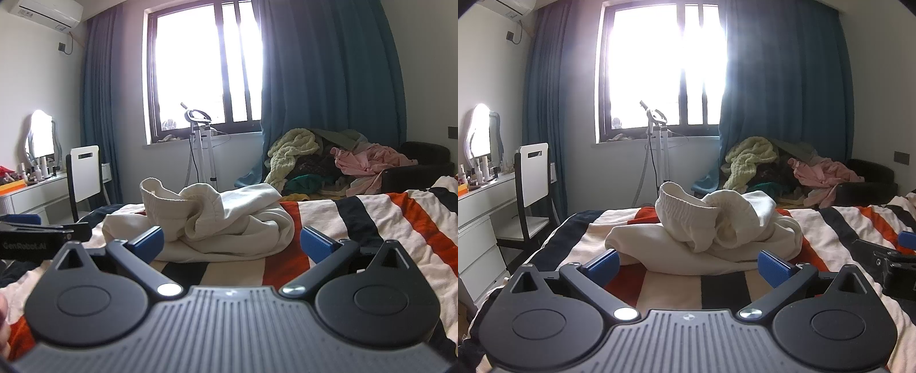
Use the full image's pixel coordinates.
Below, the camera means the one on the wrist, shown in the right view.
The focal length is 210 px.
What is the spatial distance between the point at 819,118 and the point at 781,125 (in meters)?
0.435

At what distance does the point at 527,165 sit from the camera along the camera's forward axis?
1044 mm

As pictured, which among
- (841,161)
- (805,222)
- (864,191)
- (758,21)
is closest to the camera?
(805,222)

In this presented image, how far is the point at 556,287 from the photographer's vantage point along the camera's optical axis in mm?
78

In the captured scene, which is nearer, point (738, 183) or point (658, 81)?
point (738, 183)

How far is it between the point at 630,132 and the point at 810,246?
1.737 meters

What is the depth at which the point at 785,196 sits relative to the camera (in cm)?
132.3

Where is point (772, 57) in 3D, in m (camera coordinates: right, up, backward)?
(0.732, 1.142, -1.516)

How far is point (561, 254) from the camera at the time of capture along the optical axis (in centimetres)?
43.1

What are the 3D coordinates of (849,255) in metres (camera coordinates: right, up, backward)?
(0.442, -0.178, -0.434)

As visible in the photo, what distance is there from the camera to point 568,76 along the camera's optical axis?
1.618 meters

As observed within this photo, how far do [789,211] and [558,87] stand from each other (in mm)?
2092

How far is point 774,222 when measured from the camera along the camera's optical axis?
47.8cm

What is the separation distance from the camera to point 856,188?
3.474ft

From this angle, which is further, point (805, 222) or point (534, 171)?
point (534, 171)

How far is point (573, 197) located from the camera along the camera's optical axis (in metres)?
1.848

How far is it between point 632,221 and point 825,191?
1224mm
